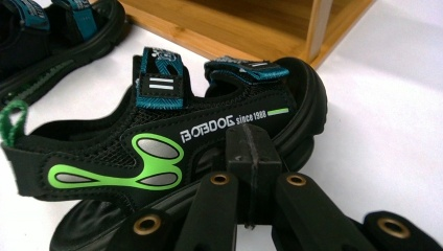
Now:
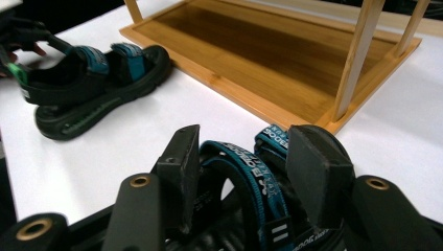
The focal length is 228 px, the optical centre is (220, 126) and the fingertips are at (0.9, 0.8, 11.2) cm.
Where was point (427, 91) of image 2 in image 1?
[400, 28]
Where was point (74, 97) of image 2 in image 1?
[12, 60]
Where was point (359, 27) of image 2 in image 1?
out of view
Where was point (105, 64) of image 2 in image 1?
[42, 16]
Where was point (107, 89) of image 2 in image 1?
[54, 50]
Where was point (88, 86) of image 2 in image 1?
[27, 45]
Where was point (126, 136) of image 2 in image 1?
[84, 102]
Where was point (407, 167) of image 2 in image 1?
[381, 104]
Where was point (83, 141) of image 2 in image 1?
[33, 112]
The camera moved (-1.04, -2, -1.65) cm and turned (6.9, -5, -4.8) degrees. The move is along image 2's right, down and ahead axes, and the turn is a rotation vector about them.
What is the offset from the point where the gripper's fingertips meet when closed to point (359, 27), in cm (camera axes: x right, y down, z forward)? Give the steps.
In image 1: out of view, so can't triangulate
Estimated depth ~ 15.6 cm
Right of the camera ~ 9.7 cm
Down from the camera ~ -6.8 cm
From the fingertips = (right, down, depth) - fingertips = (9.7, -6.8, 15.6) - (0.9, 0.8, 11.2) = (8.8, -7.6, 4.4) cm
Would the fingertips close on that exact spot? no
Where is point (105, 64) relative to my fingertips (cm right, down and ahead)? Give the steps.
In image 1: (42, 16)
Lens distortion: small
Without the rotation = (42, 16) rotated by (-6.9, 5, 4.8) degrees = (87, 41)
Parallax in y = 41 - 64 = -23 px
Pixels from centre = 41 - 126 = -85 px
Depth = (focal length * move down - pixels from centre * move ahead) / parallax = (228 * (-2) - (-85) * (-1.65)) / (-23) = (-456 - 140.25) / (-23) = -596.25 / (-23) = 25.9 cm
Right of the camera ~ -13.3 cm
Down from the camera ~ -7.1 cm
From the fingertips = (right, down, depth) - fingertips = (-13.3, -7.1, 25.9) - (0.9, 0.8, 11.2) = (-14.2, -7.9, 14.7) cm
Would the fingertips close on that exact spot? no
